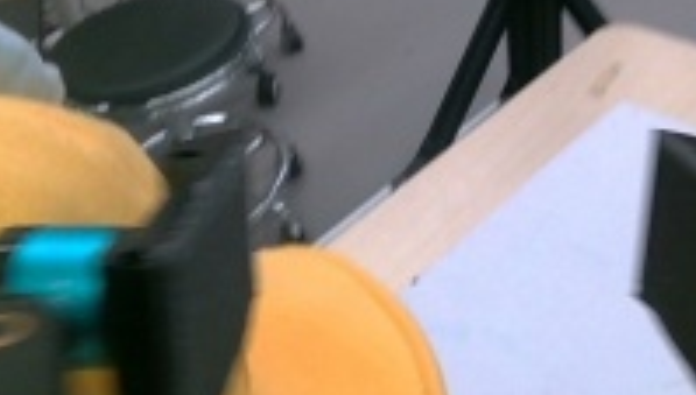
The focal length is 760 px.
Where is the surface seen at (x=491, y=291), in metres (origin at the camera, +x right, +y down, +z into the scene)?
(0.075, 0.049, 0.397)

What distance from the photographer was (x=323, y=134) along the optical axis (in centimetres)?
158.4

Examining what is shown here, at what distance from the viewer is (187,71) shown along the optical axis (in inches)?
41.79

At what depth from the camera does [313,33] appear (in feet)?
6.22

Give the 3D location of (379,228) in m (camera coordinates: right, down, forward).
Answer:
(0.020, 0.019, 0.469)

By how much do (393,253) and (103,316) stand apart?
380mm

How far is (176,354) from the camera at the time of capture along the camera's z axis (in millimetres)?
73

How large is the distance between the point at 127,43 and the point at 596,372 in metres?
0.96

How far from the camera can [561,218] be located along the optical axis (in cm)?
42.6

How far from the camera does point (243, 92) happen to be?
167.0 cm

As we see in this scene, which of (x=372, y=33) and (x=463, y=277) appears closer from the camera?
(x=463, y=277)

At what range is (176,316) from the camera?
0.237 ft

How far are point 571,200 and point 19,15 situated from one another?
2.10m

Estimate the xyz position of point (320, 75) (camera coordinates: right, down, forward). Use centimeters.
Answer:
(-6.3, -28.4, 174.7)

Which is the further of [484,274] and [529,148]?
[529,148]

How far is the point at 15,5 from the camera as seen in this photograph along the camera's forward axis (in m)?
2.23

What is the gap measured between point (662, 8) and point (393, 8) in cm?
65.0

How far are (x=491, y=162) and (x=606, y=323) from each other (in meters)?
0.15

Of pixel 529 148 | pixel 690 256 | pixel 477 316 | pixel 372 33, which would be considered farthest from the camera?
pixel 372 33

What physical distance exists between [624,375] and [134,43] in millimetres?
961

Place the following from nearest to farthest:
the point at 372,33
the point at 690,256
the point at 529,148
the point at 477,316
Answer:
the point at 690,256, the point at 477,316, the point at 529,148, the point at 372,33

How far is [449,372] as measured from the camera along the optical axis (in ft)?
1.21
